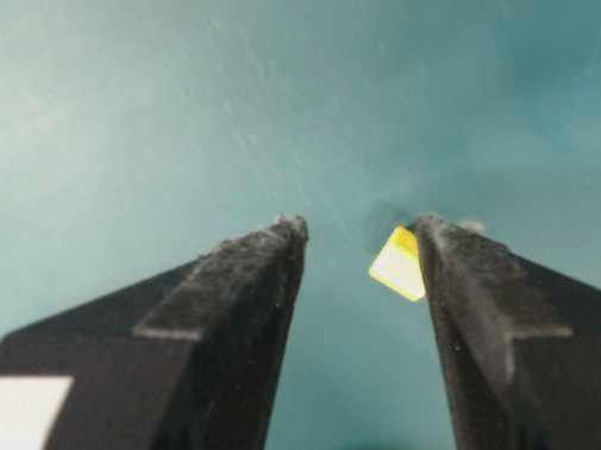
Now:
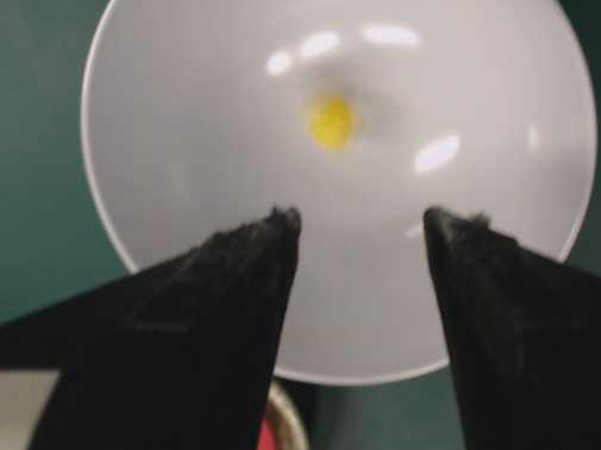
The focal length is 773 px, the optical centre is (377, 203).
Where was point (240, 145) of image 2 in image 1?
out of view
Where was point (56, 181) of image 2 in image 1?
out of view
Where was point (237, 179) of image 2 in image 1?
out of view
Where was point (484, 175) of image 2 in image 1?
out of view
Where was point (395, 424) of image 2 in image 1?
out of view
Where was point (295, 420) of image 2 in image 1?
out of view
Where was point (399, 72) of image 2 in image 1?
out of view
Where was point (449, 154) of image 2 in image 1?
out of view
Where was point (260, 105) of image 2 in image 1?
out of view
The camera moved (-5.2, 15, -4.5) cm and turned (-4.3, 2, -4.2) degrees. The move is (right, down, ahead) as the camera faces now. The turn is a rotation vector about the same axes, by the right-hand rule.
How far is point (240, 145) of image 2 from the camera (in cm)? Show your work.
Same point in image 1: out of view, so can't triangulate
Depth by eye ≈ 30.1 cm
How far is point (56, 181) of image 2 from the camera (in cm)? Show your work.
Same point in image 1: out of view, so can't triangulate
Depth by eye ≈ 33.5 cm
